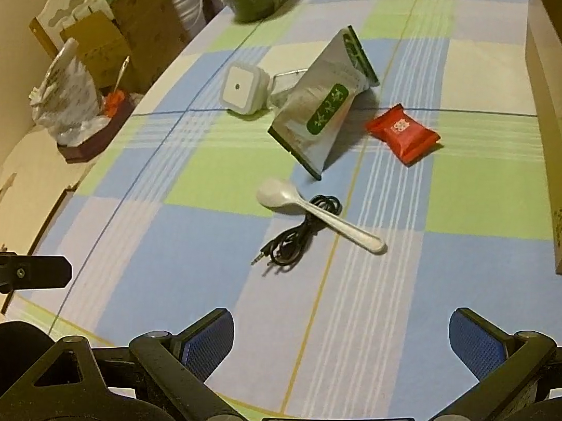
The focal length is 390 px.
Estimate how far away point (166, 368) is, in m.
0.072
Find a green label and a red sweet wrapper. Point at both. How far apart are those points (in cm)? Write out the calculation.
Green label: pixel (337, 95), depth ≈ 38.2 cm
Red sweet wrapper: pixel (409, 137), depth ≈ 38.7 cm
Gap across the image ≈ 8.5 cm
Depth gap = 38.7 - 38.2 = 0.5 cm
Distance = sqrt(gap across the image^2 + depth gap^2) = sqrt(8.5^2 + 0.5^2) = 8.5 cm
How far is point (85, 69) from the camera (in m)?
1.041
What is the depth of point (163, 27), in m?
1.281
